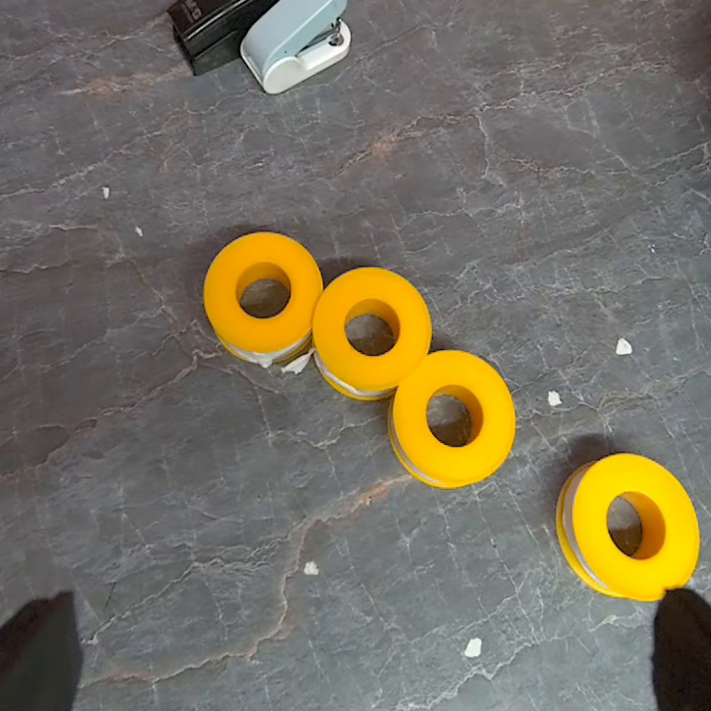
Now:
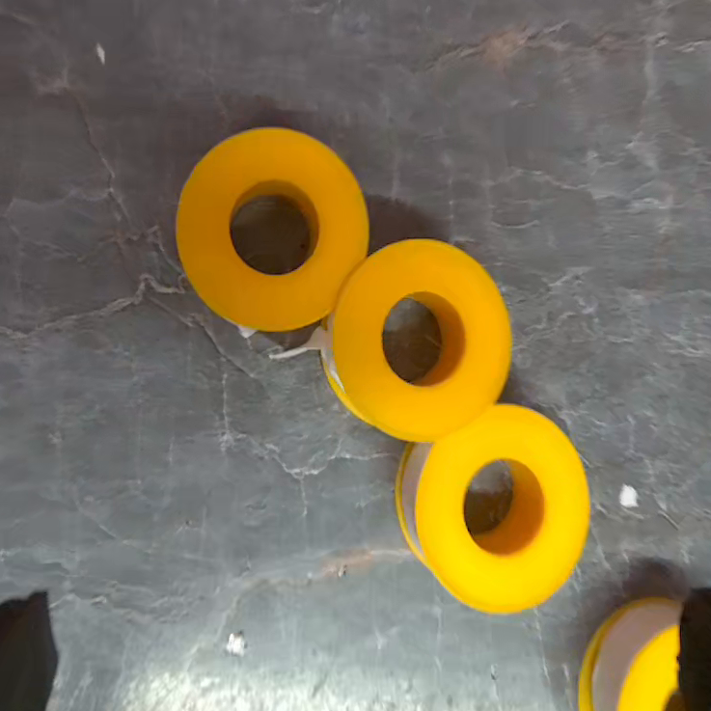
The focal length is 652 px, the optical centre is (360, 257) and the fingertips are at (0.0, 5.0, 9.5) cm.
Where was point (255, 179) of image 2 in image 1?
[245, 266]
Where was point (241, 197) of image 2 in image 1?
[240, 279]
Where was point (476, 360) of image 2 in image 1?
[409, 329]
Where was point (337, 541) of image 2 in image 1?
[360, 482]
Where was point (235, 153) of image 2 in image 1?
[230, 255]
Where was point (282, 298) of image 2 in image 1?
[278, 330]
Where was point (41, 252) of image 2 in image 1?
[130, 356]
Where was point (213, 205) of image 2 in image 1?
[224, 289]
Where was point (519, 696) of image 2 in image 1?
[517, 555]
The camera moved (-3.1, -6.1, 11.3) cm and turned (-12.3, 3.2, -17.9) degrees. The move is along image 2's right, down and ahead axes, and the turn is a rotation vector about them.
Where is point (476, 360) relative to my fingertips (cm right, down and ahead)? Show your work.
In image 1: (409, 329)
Lens distortion: small
With the camera's turn undone = (409, 329) rotated by (12.3, -3.2, 17.9) degrees = (370, 197)
Parallax in y = 197 - 360 = -163 px
Pixels from centre = 197 - 257 = -60 px
Depth = (focal length * move down - pixels from centre * move ahead) / parallax = (652 * (-6.1) - (-60) * 11.3) / (-163) = (-3977.2 - (-678)) / (-163) = -3299.2 / (-163) = 20.2 cm
Right of the camera: about 3.6 cm
Down from the camera: about 3.0 cm
From the fingertips = (right, down, depth) - fingertips = (3.6, 3.0, 20.2) - (0.0, 5.0, 9.5) = (3.6, -2.0, 10.7) cm
Between the fingers? no
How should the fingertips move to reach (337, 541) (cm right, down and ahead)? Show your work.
In image 1: (360, 482)
Lens distortion: small
With the camera's turn undone = (360, 482) rotated by (12.3, -3.2, 17.9) degrees = (280, 321)
Parallax in y = 321 - 541 = -220 px
Pixels from centre = 321 - 257 = 64 px
Depth = (focal length * move down - pixels from centre * move ahead) / parallax = (652 * (-6.1) - 64 * 11.3) / (-220) = (-3977.2 - 723.2) / (-220) = -4700.4 / (-220) = 21.4 cm
Right of the camera: about -0.7 cm
Down from the camera: about 8.7 cm
From the fingertips = (right, down, depth) - fingertips = (-0.7, 8.7, 21.4) - (0.0, 5.0, 9.5) = (-0.7, 3.7, 11.9) cm
Between the fingers? no
